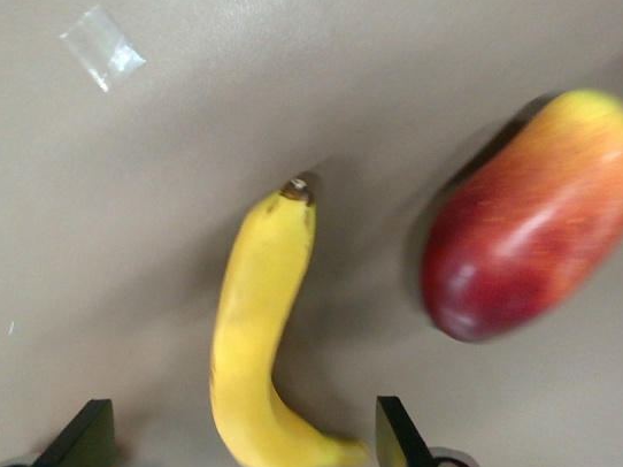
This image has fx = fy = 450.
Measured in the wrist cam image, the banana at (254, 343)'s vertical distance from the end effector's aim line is 0.8 cm up.
